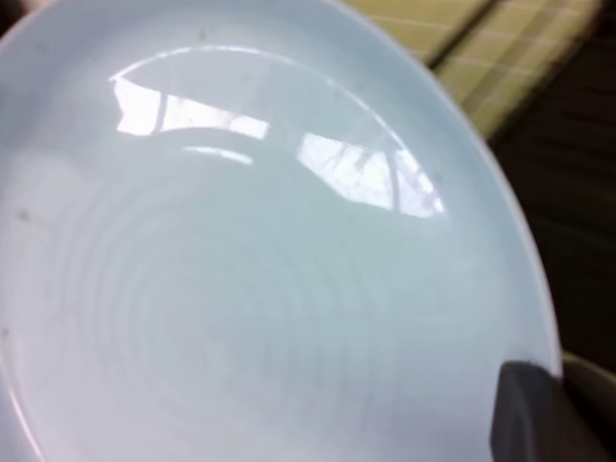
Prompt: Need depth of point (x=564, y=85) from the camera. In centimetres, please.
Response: 44.7 cm

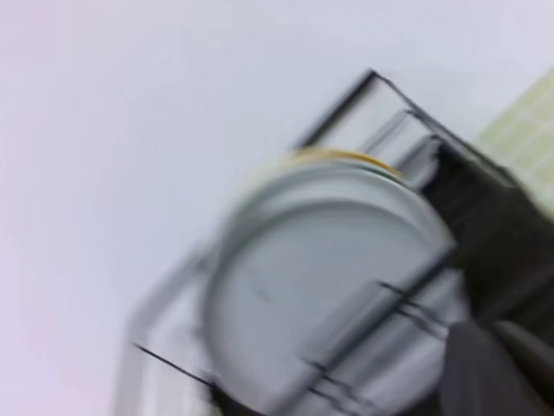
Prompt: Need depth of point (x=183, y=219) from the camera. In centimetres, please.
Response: 50.8 cm

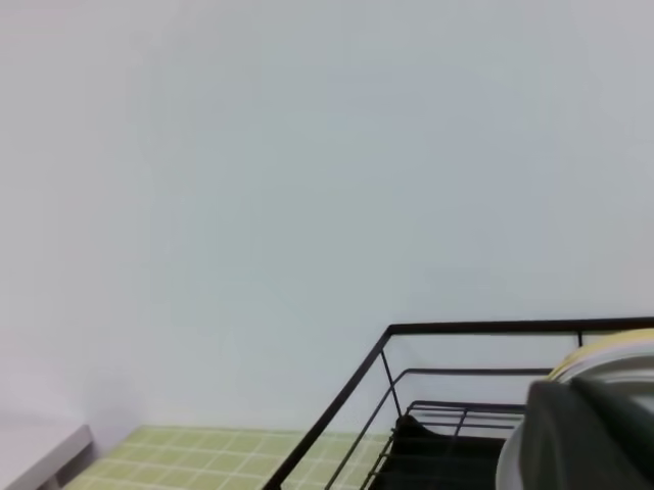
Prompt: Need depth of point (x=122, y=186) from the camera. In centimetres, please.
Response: 66.3 cm

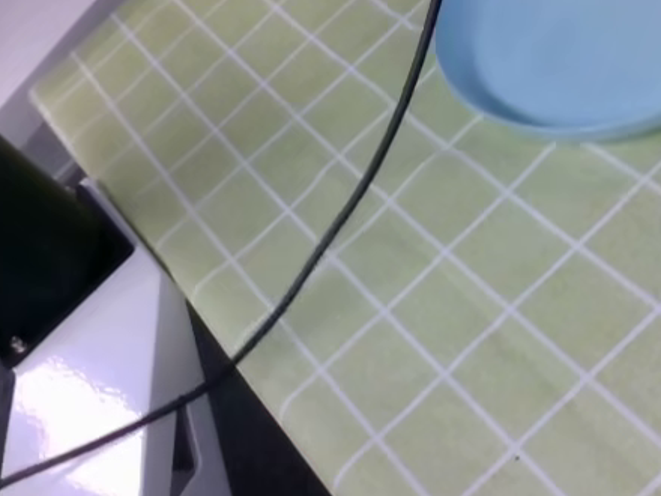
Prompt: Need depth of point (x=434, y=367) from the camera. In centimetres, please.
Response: 35.9 cm

